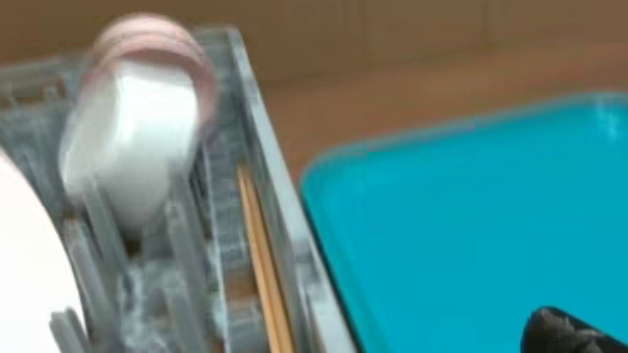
Query: Checking: how far is pixel (x=135, y=271) from my camera right now? I need it in inches. Roughly is fine. Reply in plain English.
Result: Around 14 inches.
Query: depth of pixel (x=523, y=307)
I need it in inches. Roughly is fine. Reply in plain English.
Result: Roughly 13 inches.
Query: Say how far pixel (x=516, y=249) is from pixel (x=523, y=307). I need it in inches. Roughly is fine. Reply in plain English.
Result: About 2 inches apart.
Query: Can you tell if pixel (x=516, y=249) is closer to the camera than pixel (x=2, y=227)?
Result: No
